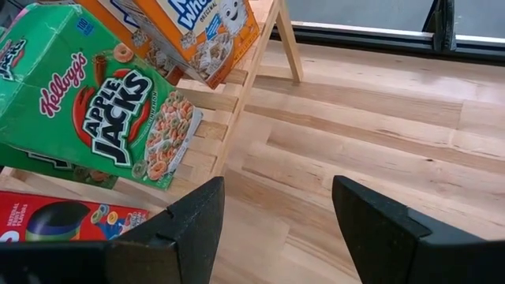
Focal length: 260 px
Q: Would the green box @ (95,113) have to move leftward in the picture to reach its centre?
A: No.
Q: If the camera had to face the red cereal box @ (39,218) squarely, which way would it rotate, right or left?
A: Left.
